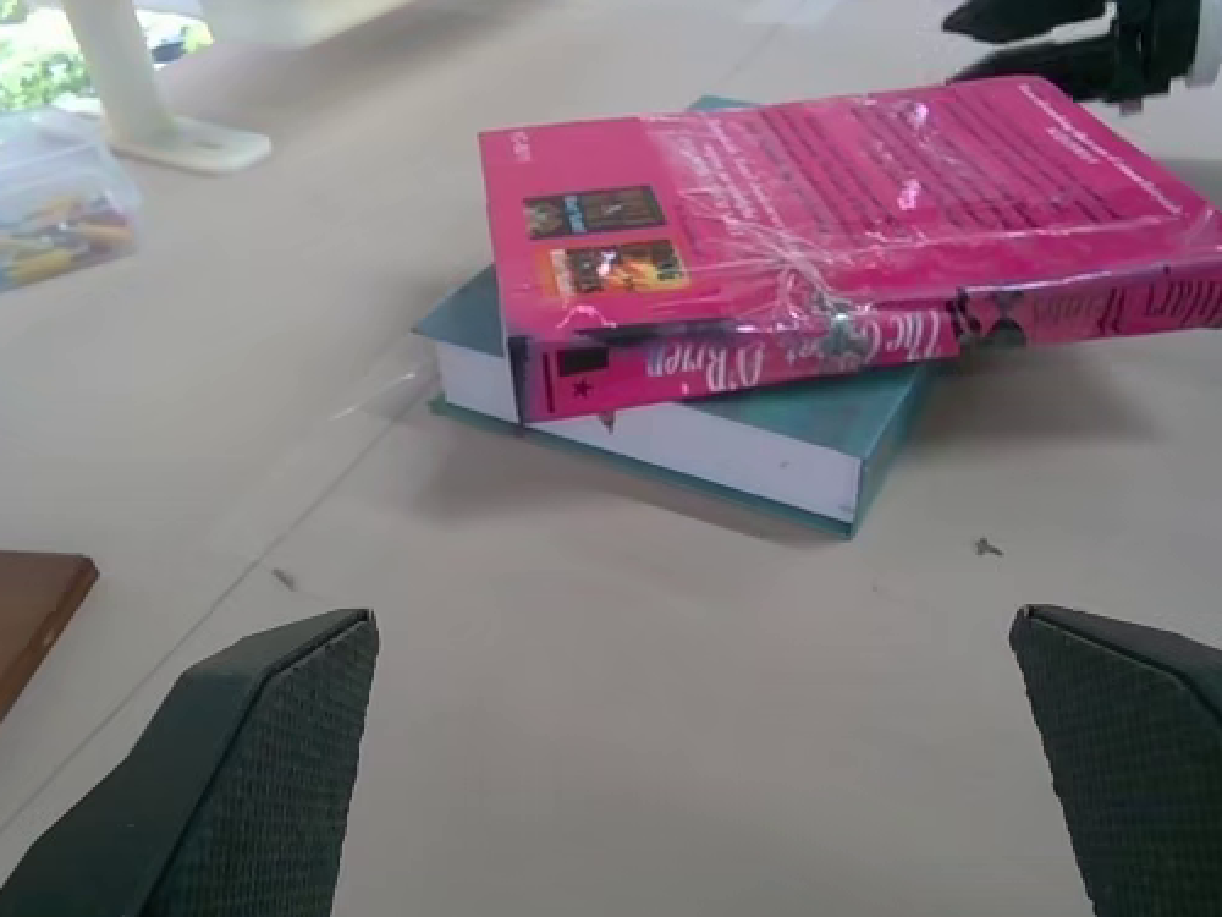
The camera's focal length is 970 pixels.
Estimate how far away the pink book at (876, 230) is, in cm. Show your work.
True size ≈ 22.0 cm
Edge pixels: (499, 277), (1193, 191)
Apparent size = √((1193 - 499)² + (277 - 191)²) = 699 px
Depth = focal length · true size / apparent size = 970 · 22.0 / 699 = 30.5 cm
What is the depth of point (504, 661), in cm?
25.7
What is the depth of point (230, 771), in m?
0.066
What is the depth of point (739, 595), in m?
0.270
